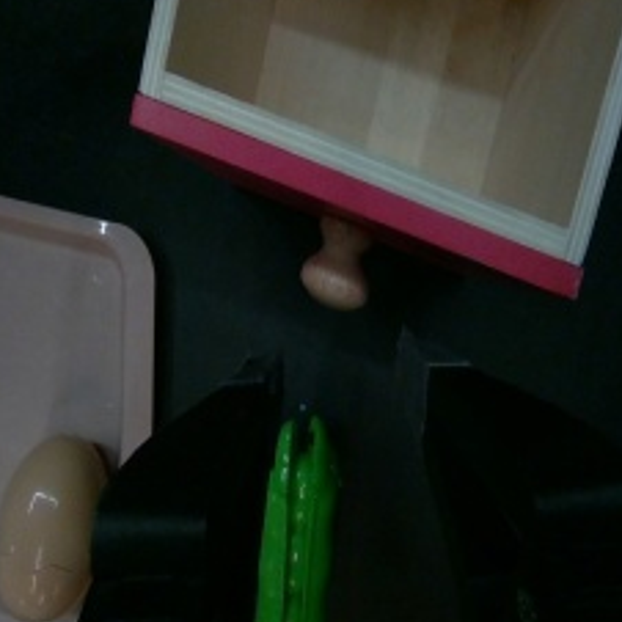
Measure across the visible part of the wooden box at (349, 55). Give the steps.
Physical size ≈ 13.6 cm
Endpoints: (157, 3), (617, 128)
Size in the image = √((617 − 157)² + (128 − 3)²) = 477 px
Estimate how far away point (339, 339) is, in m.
0.216
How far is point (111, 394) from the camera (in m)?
0.217
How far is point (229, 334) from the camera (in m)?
0.218
